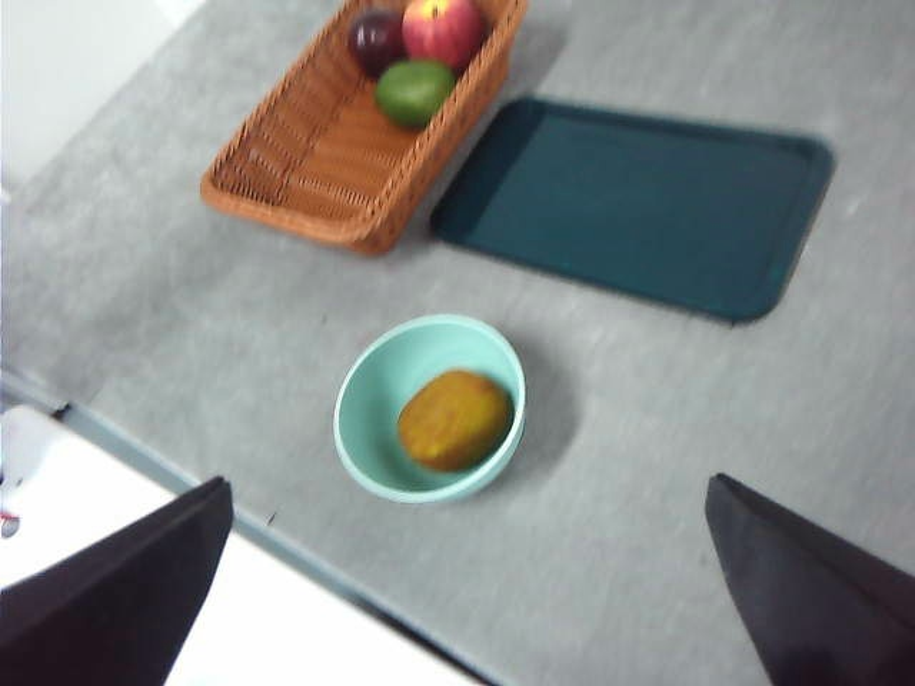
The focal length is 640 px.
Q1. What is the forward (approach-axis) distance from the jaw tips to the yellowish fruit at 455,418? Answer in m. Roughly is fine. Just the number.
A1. 0.25

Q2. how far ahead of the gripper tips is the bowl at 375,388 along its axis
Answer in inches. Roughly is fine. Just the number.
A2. 12

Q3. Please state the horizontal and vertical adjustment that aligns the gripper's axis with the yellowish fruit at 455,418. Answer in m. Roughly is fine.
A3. 0.01 left / 0.11 down

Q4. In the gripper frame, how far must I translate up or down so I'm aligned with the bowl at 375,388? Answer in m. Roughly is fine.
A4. 0.12 down

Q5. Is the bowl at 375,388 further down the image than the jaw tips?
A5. no

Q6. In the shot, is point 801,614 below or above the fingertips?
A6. below

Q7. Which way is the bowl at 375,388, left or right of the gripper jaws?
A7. left

